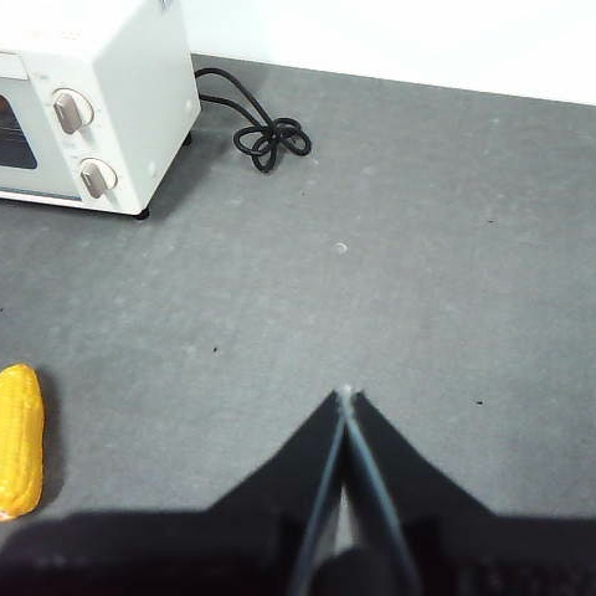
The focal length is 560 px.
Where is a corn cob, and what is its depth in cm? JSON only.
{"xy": [8, 468], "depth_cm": 40.5}
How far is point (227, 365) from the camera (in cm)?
51.7
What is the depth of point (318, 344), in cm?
53.7
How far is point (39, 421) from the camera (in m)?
0.449
